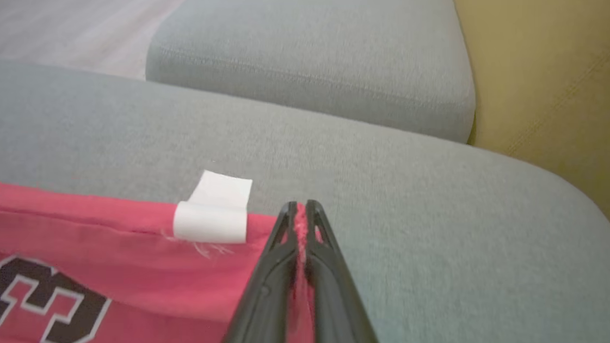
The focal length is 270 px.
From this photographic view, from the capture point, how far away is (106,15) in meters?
1.158

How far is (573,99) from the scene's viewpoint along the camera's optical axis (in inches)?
12.32

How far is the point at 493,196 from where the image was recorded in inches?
9.96

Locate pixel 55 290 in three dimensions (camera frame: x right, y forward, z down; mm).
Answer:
(-149, 147, 71)

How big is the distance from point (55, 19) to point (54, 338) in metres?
1.547

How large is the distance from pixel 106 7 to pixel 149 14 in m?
0.223

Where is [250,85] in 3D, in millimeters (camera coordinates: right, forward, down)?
(-83, 415, -131)

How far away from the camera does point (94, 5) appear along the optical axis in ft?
3.962

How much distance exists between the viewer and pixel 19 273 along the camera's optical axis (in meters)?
0.150

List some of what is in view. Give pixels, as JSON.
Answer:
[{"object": "red hem", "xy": [300, 222]}, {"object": "white label", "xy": [216, 210]}]

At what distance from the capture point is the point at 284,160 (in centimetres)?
24.3

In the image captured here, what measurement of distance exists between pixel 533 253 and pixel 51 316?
341 mm

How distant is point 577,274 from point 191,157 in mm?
338

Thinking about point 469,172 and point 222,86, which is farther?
point 222,86

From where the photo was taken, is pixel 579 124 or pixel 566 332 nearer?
pixel 566 332

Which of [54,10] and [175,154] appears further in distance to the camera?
[54,10]

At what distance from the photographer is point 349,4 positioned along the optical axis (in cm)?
49.3

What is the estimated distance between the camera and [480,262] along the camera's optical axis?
20.1 centimetres
